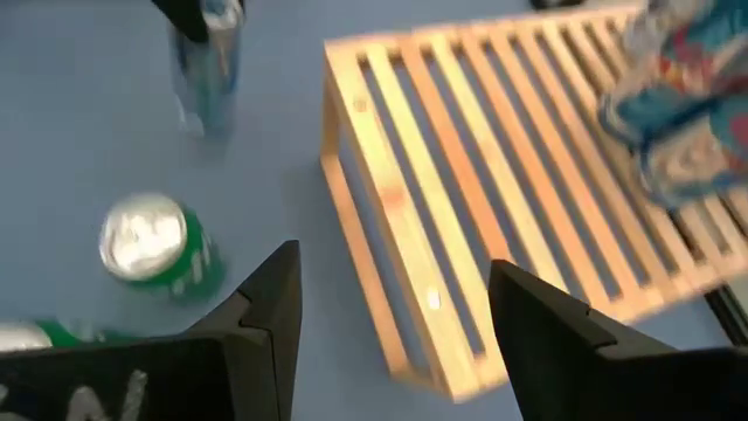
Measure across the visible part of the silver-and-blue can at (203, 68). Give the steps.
Physical span ≈ 5.1 cm
Edge pixels: (172, 68), (237, 68)
Span in the image = 237 − 172 = 65 px
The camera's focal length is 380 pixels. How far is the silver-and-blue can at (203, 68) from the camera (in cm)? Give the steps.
Distance = focal length × physical span / span in the image = 380 × 5.1 / 65 = 29.8 cm
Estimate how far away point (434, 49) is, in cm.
29.5
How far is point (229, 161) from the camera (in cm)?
40.3
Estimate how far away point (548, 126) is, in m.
0.29
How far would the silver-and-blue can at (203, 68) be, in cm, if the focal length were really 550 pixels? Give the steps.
Distance = focal length × physical span / span in the image = 550 × 5.1 / 65 = 43.2 cm
